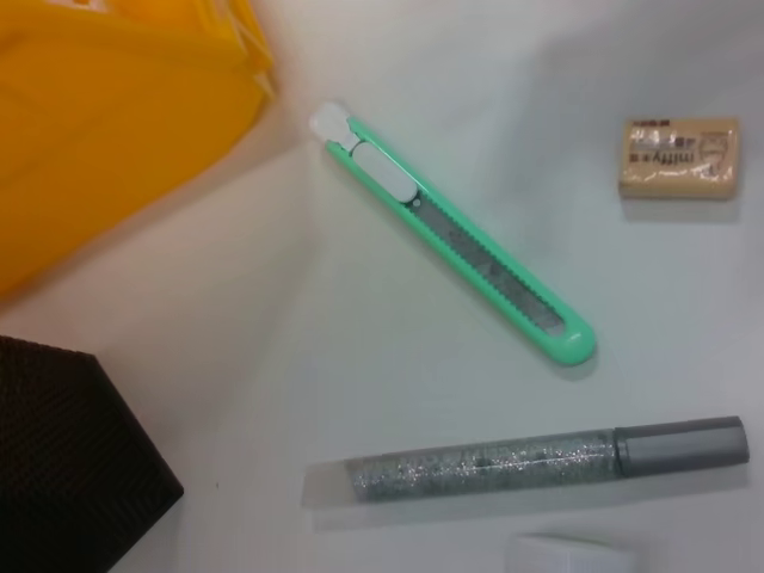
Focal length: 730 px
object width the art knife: 1.5 cm
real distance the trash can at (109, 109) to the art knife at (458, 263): 12.3 cm
